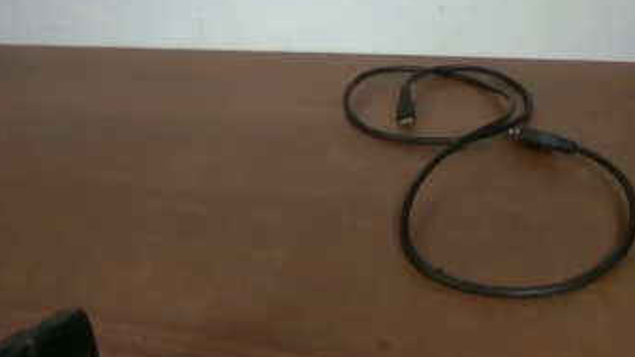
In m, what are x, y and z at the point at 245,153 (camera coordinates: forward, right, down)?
(0.494, -0.055, -0.021)

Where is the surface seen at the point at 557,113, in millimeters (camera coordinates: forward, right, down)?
(488, 200, -54)

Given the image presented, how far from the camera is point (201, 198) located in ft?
1.468

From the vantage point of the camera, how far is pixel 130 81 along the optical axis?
0.640 m

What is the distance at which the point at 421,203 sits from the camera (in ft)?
1.346

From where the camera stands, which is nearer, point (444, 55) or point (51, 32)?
point (444, 55)

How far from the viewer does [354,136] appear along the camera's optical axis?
0.497 meters

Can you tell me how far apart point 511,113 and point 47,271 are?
35.2 centimetres

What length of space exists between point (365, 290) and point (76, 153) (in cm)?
29.6

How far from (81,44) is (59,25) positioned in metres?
0.031

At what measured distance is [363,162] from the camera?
462mm

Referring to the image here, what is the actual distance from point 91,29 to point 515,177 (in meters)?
0.525

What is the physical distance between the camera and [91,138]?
0.546 m

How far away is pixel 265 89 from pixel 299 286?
0.274 metres

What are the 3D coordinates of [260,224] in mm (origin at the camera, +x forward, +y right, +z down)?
(413, -36, 30)

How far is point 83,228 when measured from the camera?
43.7 centimetres

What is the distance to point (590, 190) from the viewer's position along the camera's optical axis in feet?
1.304

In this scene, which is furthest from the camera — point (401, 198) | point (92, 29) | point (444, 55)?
point (92, 29)

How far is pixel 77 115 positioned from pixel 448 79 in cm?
34.2

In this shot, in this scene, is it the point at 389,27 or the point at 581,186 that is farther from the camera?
the point at 389,27

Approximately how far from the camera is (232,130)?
53.0 cm

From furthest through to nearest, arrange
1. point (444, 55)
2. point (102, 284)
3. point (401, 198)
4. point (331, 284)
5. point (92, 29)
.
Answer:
point (92, 29) → point (444, 55) → point (401, 198) → point (102, 284) → point (331, 284)
